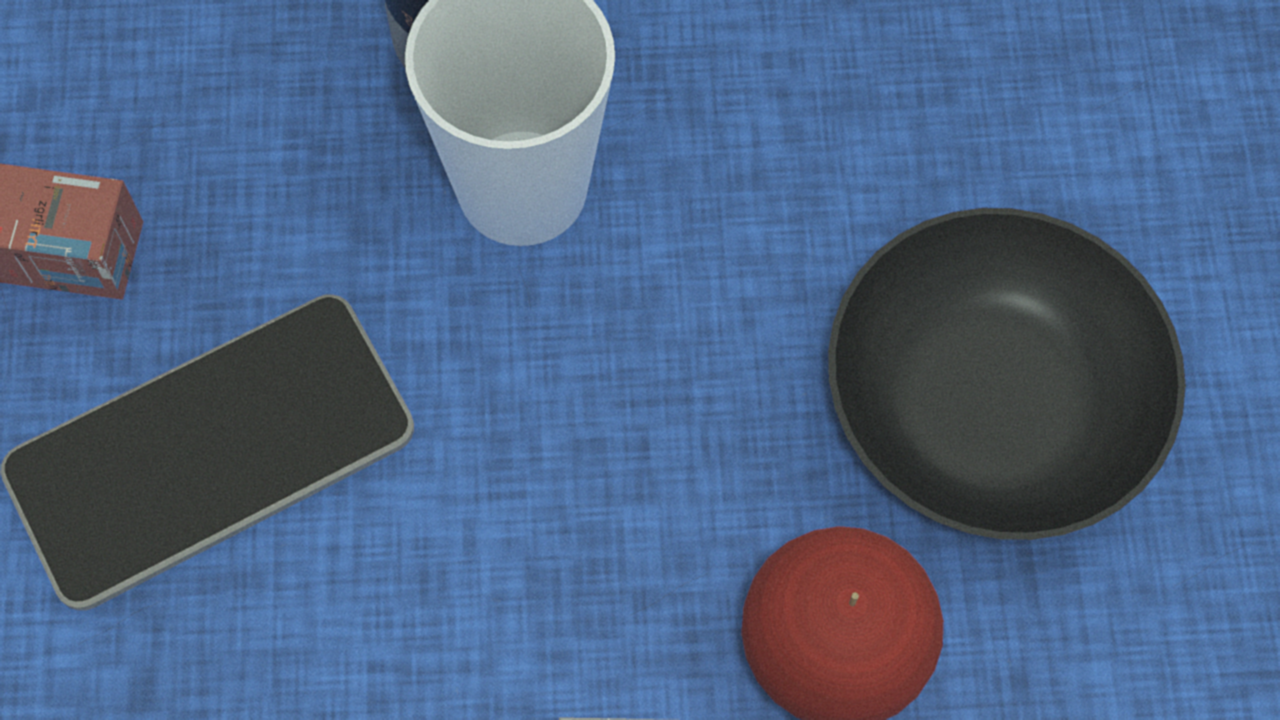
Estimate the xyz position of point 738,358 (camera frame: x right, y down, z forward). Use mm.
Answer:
(42, -1, 868)

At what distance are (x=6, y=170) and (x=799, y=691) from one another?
39.8cm

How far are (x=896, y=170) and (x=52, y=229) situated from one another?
1.204 feet

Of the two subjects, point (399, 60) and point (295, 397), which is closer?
point (295, 397)

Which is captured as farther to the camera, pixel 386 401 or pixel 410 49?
pixel 386 401

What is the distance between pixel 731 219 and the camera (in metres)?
0.89

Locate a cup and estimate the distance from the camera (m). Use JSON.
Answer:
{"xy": [513, 97], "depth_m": 0.880}

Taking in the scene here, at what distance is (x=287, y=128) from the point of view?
2.975 feet

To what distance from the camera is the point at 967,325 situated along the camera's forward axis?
0.87 m

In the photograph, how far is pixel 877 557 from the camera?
2.512 ft

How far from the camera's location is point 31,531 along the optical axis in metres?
0.83

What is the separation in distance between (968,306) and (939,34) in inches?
5.47

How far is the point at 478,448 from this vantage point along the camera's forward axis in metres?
0.85

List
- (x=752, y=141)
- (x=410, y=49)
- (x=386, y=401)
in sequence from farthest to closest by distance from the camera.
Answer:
(x=752, y=141), (x=386, y=401), (x=410, y=49)

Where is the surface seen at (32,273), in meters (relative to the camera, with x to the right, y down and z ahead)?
(-0.260, -0.037, 0.861)

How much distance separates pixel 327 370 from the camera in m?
0.85

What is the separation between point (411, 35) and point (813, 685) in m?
0.30

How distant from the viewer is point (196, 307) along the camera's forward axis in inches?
34.40
